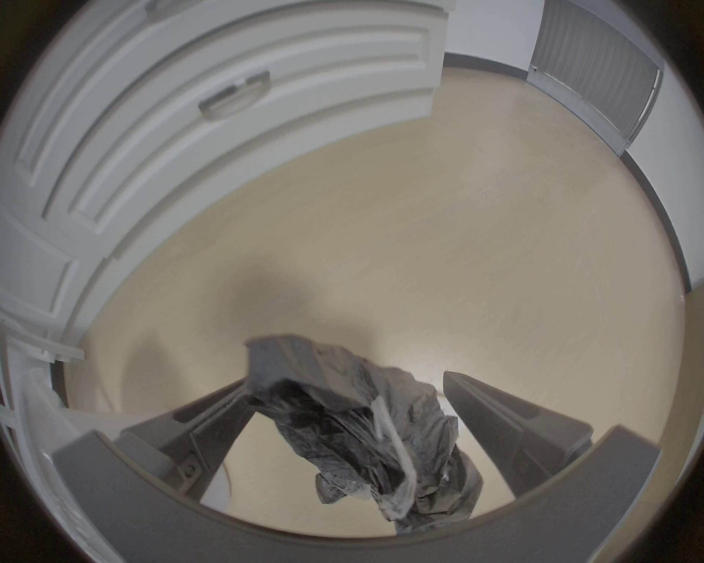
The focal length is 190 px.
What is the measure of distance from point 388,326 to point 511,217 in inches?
10.73

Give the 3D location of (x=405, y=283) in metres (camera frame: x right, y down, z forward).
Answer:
(0.065, 0.002, 0.225)

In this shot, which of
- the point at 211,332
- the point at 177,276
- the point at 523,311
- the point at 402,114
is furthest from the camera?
the point at 402,114

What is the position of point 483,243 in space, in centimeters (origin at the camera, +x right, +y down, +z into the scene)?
(18.7, -5.5, 23.4)

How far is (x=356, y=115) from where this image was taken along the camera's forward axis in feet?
0.977

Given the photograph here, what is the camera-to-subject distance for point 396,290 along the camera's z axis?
0.224 m

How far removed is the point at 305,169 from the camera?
12.43 inches

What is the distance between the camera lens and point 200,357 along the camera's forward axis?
0.215 m

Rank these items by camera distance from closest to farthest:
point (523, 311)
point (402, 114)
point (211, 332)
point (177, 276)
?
point (523, 311)
point (211, 332)
point (177, 276)
point (402, 114)

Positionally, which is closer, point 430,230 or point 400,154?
point 430,230

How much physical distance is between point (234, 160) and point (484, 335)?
462 millimetres

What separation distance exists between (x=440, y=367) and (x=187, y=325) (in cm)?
35.6

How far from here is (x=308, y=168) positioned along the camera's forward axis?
1.035ft

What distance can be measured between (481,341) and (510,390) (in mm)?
74

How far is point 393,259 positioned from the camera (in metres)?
0.238

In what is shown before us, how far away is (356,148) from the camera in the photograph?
0.326 meters

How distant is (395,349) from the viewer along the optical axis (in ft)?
0.658

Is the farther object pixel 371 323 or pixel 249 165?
pixel 249 165

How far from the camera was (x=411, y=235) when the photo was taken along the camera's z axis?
9.75 inches

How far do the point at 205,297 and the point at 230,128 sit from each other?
26.4cm

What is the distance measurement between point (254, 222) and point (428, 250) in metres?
0.271

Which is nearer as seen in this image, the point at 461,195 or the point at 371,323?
the point at 371,323

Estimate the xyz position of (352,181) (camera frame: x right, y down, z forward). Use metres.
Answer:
(0.002, -0.165, 0.293)
